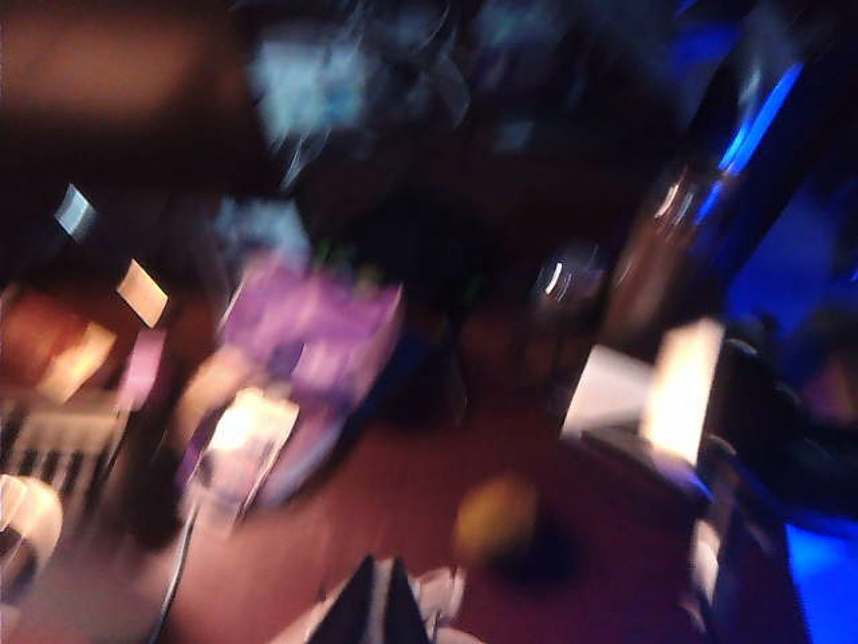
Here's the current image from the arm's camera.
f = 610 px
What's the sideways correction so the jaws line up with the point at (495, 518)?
5.3cm to the right
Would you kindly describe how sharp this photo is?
The photo is very blurry, with strong motion blur throughout.
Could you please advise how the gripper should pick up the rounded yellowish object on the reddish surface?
Grip gently around its sides
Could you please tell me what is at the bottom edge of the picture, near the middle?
Dark, pointed gripper fingers
